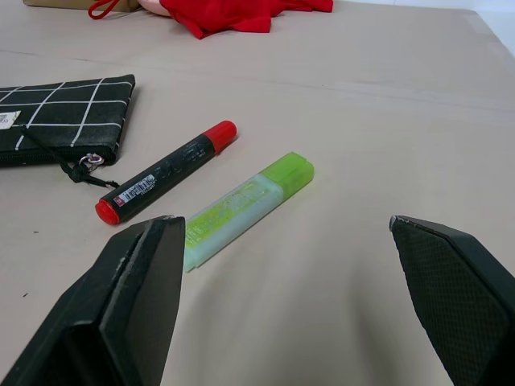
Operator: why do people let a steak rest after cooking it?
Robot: it helps the meat hold on to its juices when you cut it.
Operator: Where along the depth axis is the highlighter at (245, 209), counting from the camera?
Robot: 182 mm
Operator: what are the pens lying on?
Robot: a pale tabletop
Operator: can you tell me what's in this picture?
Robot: a robot gripper is over a pale table with a couple of pens, a dark checked pouch and some red fabric at the back.
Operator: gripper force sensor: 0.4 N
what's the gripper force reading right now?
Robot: 0.4 N
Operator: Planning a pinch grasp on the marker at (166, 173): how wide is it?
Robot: 19 mm
